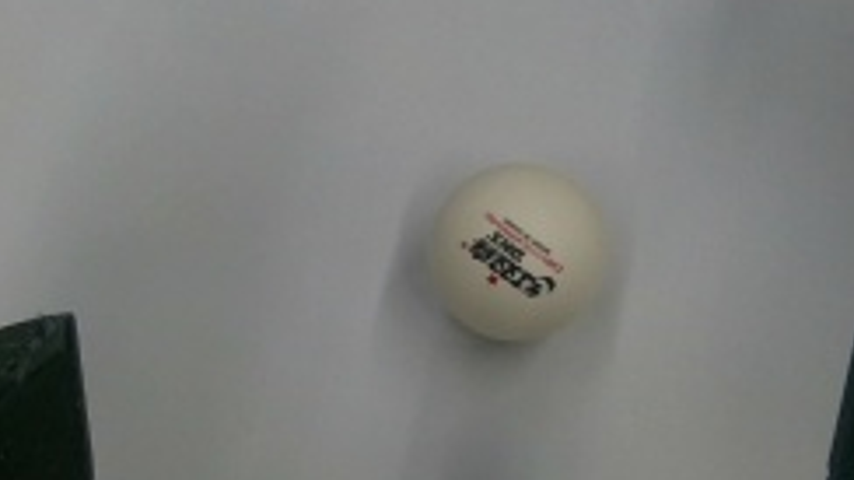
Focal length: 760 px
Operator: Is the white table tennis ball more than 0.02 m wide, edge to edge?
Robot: Yes.
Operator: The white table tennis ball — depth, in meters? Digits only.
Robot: 0.157
